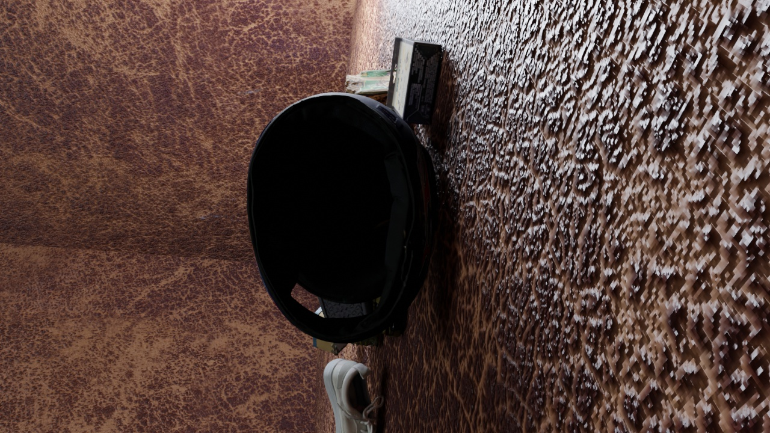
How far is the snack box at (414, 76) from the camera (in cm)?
82.9
